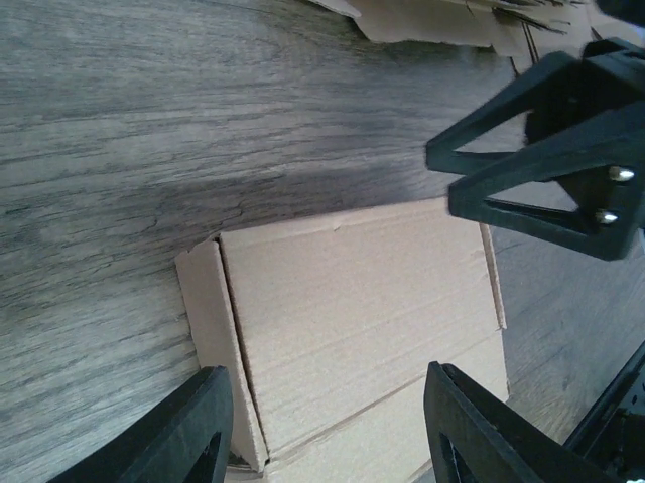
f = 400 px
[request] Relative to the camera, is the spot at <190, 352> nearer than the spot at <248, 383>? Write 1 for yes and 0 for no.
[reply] 0
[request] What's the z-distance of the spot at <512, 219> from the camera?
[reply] ~17.6 centimetres
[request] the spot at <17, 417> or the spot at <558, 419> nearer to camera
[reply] the spot at <17, 417>
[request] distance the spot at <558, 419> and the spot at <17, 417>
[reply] ~42.1 centimetres
